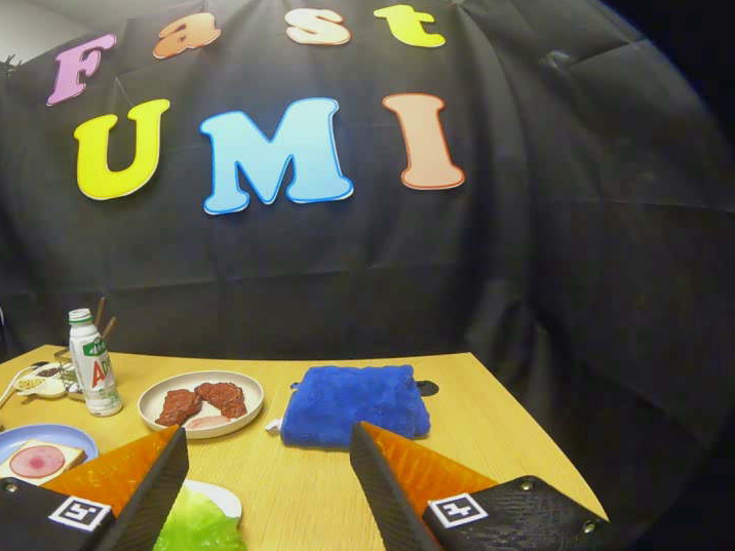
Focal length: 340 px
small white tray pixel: (x=222, y=497)
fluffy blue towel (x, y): (x=355, y=404)
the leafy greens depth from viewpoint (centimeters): 16.2
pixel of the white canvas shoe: Not in view
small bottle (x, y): (x=93, y=364)
